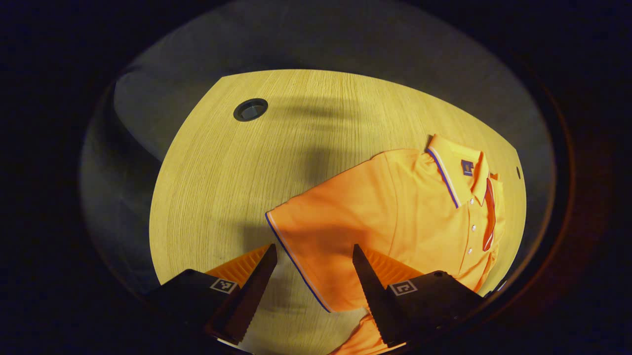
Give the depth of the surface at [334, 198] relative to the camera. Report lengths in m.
0.170m.
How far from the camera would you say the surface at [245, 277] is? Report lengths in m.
0.079m.
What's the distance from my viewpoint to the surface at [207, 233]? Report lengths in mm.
157mm.
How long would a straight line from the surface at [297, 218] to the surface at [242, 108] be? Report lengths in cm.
21.4cm.
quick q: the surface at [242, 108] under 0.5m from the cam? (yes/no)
Yes.
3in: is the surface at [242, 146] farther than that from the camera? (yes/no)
Yes.
